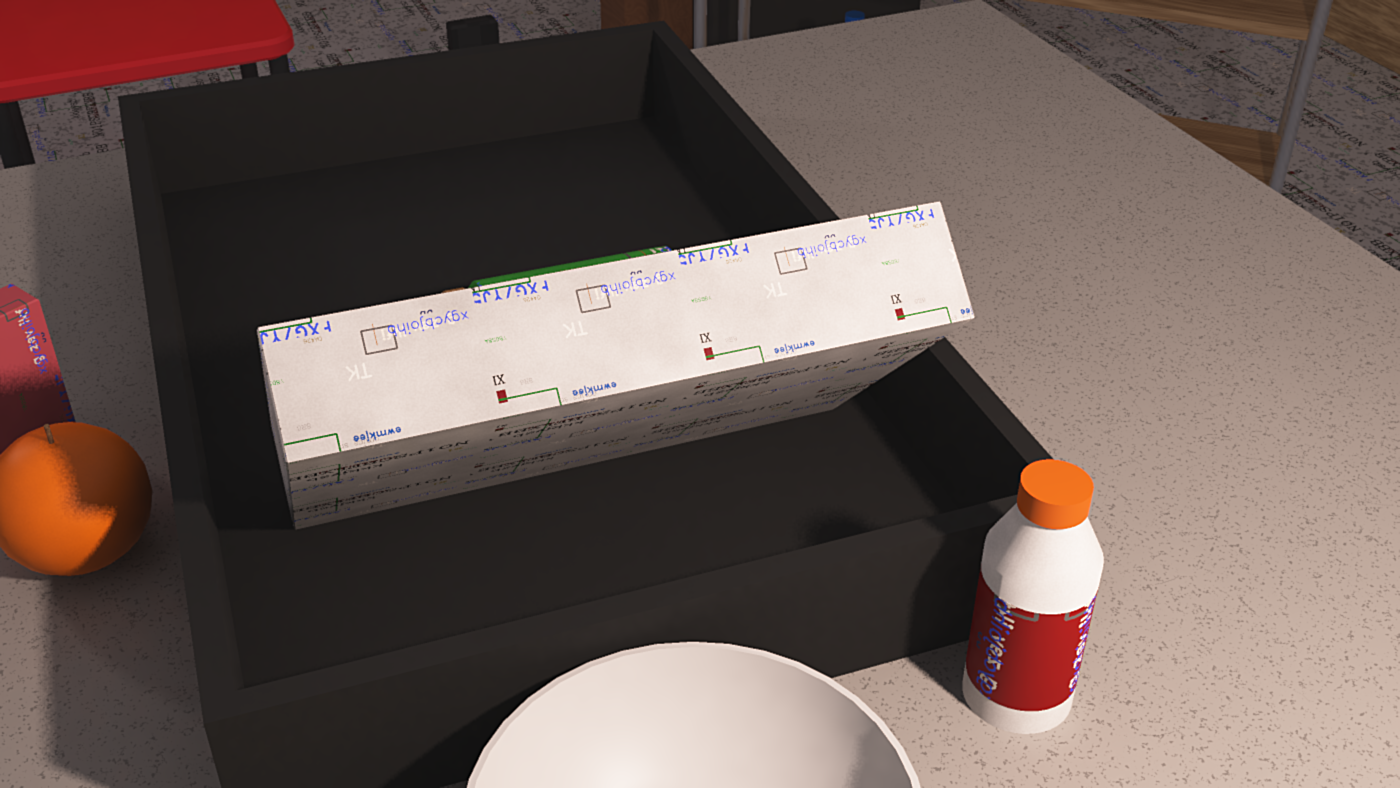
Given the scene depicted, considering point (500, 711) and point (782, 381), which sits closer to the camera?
point (500, 711)

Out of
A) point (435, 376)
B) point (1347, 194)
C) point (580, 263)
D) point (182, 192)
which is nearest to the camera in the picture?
point (435, 376)

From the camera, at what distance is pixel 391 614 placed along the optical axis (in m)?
0.737

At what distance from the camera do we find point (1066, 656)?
657mm

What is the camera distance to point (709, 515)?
0.798 m

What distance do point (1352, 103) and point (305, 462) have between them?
2923 millimetres

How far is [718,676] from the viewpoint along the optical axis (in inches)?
25.50

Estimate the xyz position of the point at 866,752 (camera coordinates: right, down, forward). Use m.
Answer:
(0.068, 0.147, 0.616)

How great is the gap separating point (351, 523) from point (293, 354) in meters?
0.202

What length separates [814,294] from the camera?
0.669m

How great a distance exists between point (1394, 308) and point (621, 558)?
546 mm

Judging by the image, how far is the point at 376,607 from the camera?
0.741 metres

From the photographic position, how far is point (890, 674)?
2.334 feet

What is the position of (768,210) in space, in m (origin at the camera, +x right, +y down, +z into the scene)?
(0.045, -0.120, 0.984)

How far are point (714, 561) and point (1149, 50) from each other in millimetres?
2793

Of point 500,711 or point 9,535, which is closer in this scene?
point 500,711

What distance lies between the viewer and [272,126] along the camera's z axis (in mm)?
1076
